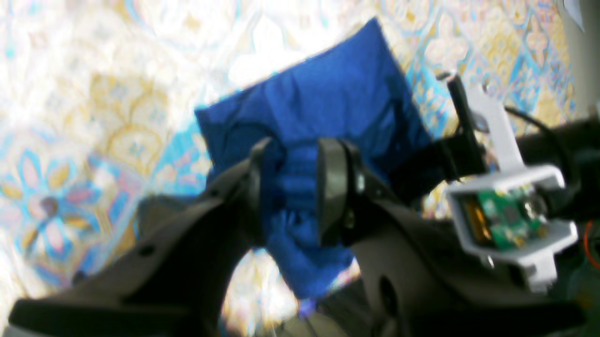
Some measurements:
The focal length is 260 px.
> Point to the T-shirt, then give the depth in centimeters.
(328, 103), 23.7 centimetres
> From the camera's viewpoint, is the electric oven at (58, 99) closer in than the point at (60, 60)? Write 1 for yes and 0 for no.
Not in view.
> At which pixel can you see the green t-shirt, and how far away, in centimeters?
No green t-shirt in this image.
